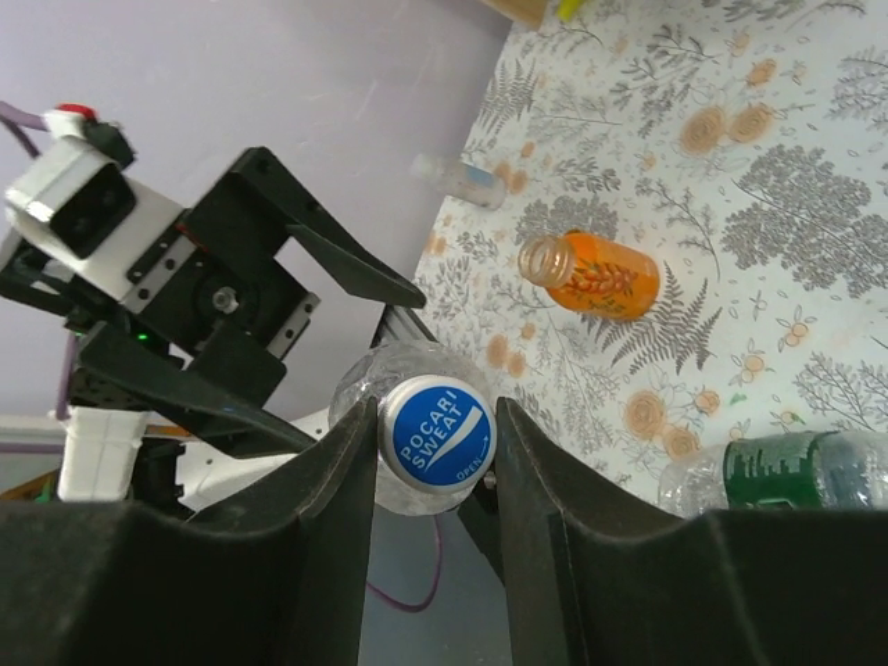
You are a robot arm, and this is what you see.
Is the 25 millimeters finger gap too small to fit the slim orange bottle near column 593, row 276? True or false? True
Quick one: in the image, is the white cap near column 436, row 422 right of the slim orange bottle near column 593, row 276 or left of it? left
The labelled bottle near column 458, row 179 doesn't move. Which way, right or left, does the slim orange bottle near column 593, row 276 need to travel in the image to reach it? left
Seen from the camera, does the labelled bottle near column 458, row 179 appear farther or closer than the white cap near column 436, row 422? farther
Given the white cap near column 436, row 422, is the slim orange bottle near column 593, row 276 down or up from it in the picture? up
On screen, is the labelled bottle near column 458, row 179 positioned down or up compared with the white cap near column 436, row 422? up
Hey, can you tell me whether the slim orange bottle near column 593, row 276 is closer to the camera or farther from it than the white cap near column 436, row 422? farther
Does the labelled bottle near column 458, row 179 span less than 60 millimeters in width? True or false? True
